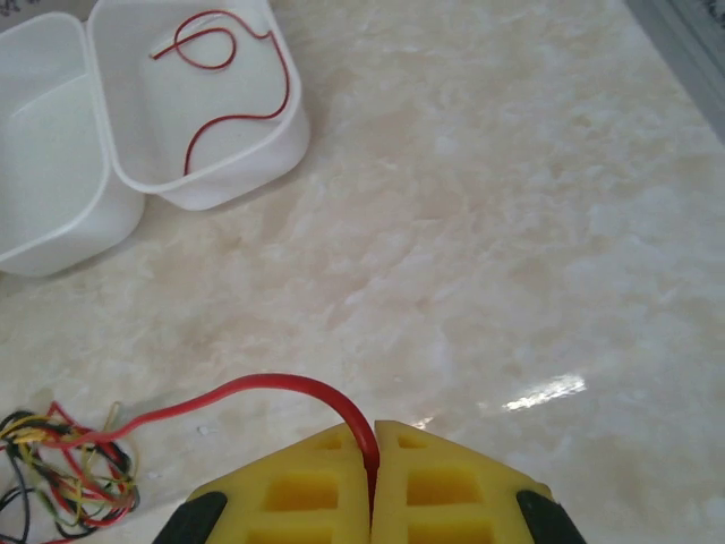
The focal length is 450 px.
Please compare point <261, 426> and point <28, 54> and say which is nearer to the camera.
I'd say point <261, 426>.

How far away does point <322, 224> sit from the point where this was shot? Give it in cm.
37.2 centimeters from the camera.

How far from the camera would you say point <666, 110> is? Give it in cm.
Maybe 34.3 centimeters.

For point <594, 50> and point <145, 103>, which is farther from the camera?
Probably point <145, 103>.

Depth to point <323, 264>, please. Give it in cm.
36.1 centimeters, roughly.

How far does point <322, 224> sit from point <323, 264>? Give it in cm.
Just about 3.5 centimeters.

